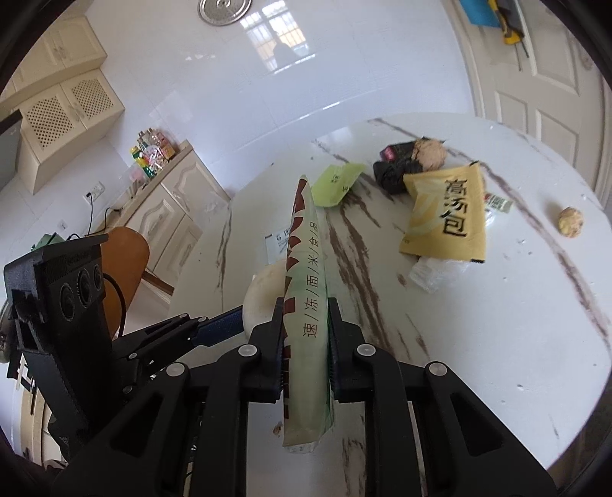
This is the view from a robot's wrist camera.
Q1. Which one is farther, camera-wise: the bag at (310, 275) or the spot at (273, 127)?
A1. Looks like the spot at (273, 127).

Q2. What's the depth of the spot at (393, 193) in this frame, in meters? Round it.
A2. Looks like 0.23 meters.

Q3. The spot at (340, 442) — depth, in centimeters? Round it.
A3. About 11 centimeters.

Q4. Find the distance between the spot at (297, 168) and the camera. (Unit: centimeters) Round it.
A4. About 39 centimeters from the camera.

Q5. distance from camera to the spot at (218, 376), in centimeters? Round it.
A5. It's roughly 6 centimeters from the lens.

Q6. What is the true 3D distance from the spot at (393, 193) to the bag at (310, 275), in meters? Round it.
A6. Looks like 0.17 meters.

